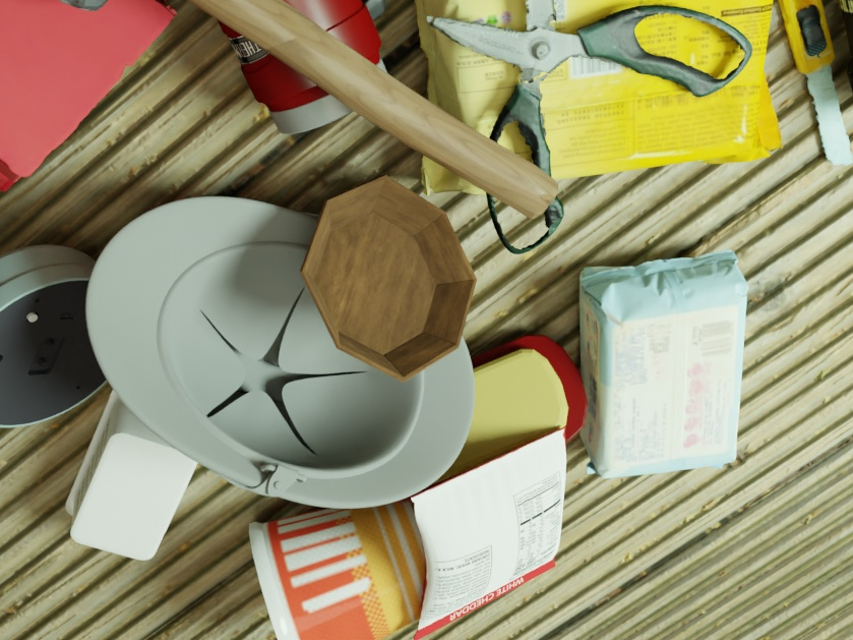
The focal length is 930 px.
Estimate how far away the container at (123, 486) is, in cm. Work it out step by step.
Endpoints: (130, 410), (76, 543)
True span ≈ 10.7 cm
Span in pixels = √((130 − 76)² + (543 − 410)²) = 144 px
Distance from the camera = focal length × true span / span in pixels = 930 × 10.7 / 144 = 69.1 cm
